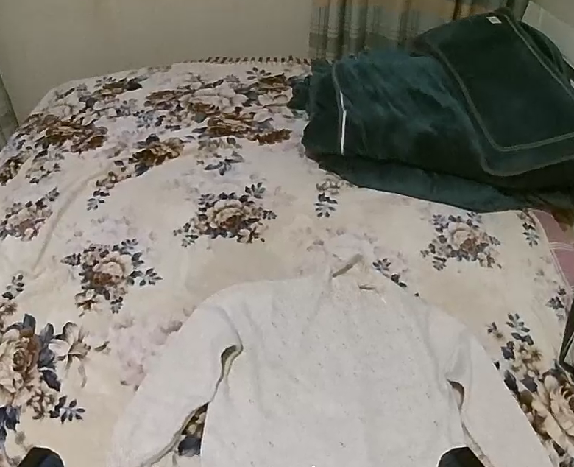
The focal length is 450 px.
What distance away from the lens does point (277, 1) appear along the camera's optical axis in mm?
1628

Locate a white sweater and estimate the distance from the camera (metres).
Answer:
(341, 401), 0.697 metres

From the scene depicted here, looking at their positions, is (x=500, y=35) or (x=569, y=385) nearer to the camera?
(x=569, y=385)

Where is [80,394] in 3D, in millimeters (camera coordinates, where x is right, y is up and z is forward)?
(-362, -273, 697)

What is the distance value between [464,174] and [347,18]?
88.8 centimetres

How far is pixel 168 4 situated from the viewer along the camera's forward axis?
1.63 meters

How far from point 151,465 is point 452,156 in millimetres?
929

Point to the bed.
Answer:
[113, 232]

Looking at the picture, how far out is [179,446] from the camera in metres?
0.64

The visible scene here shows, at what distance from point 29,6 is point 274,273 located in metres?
1.68

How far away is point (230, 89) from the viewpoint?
1.41 meters

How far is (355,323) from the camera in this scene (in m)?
0.82

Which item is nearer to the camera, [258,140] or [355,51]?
[258,140]

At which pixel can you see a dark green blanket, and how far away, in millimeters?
(452, 121), 1056 millimeters

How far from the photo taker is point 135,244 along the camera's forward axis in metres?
0.96

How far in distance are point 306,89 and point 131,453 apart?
1134mm

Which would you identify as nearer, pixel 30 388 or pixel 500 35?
pixel 30 388

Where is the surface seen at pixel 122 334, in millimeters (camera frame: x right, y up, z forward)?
(-309, -183, 796)

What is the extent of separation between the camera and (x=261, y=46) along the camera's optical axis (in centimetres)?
176.5

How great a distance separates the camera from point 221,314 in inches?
32.32
